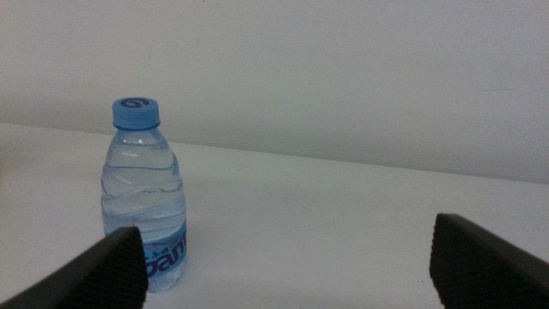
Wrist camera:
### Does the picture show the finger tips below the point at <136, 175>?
Yes

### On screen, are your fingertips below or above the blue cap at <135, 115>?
Below

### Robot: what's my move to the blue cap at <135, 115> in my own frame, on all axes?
0.102 m left, 0.005 m up and 0.160 m forward

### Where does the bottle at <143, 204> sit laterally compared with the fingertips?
0.104 m left

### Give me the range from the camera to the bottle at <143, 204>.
About 0.292 m

